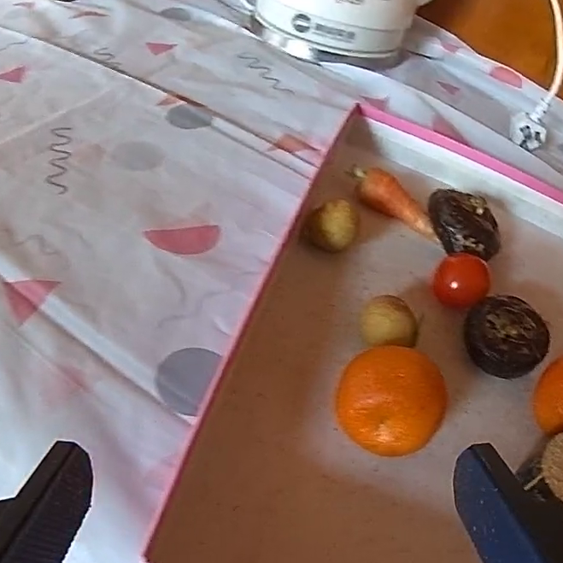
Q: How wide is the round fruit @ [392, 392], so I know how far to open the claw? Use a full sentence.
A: The true width of the round fruit @ [392, 392] is 3.9 cm.
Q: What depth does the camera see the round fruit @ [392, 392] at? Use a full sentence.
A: The camera is separated from the round fruit @ [392, 392] by 17.1 cm.
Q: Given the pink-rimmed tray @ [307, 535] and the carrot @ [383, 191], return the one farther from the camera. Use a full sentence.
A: Seen from the camera, of the pink-rimmed tray @ [307, 535] and the carrot @ [383, 191] the further one is the carrot.
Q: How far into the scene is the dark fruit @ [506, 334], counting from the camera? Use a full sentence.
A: The distance from the camera to the dark fruit @ [506, 334] is 22.0 cm.
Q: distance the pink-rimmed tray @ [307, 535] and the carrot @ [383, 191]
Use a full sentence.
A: In the real scene, the pink-rimmed tray @ [307, 535] and the carrot @ [383, 191] are separated by 18.7 cm, point to point.
